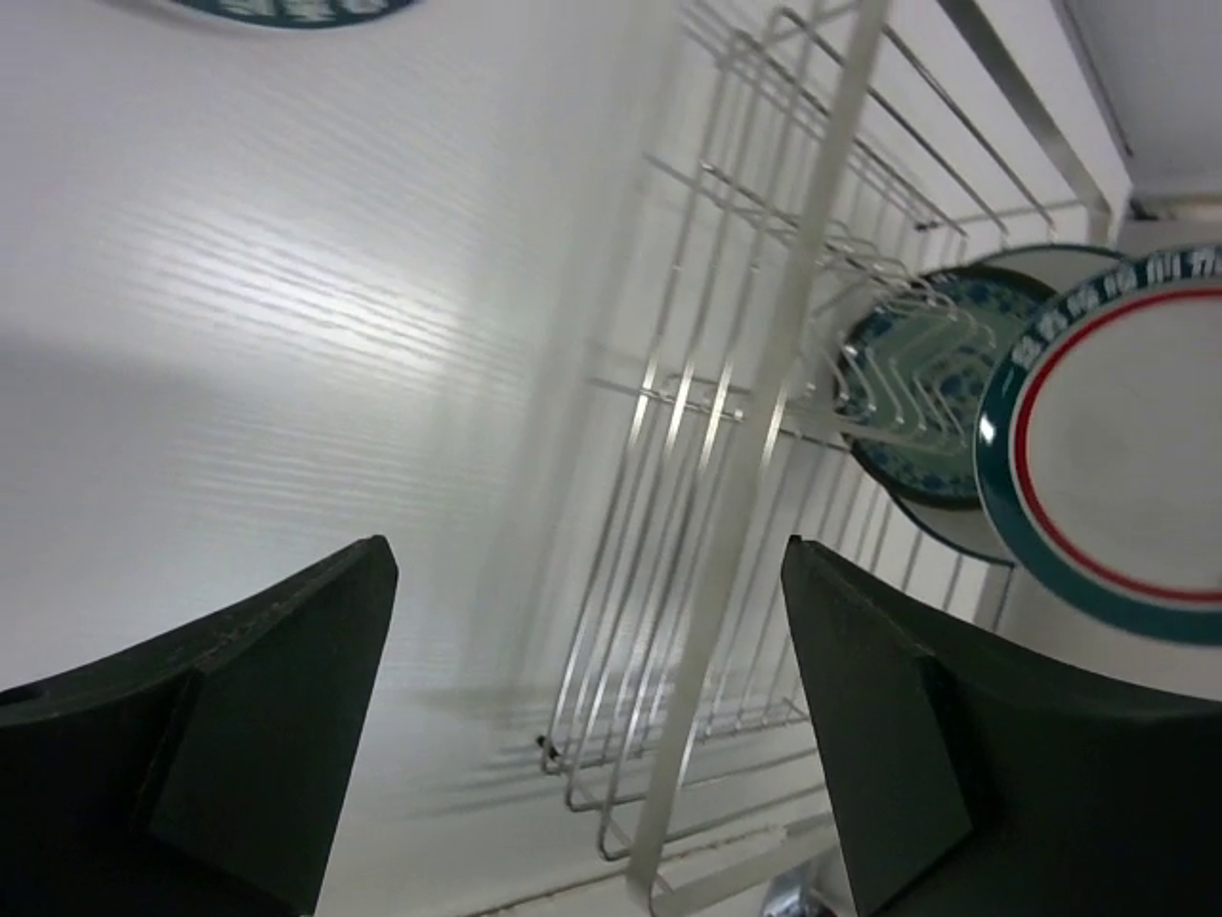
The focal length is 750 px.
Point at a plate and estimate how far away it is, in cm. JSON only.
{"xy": [1100, 409], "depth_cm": 37.1}
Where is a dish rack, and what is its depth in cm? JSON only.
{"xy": [821, 172], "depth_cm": 27.5}
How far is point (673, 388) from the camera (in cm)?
39.7
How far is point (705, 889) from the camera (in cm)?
33.6
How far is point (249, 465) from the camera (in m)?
0.26
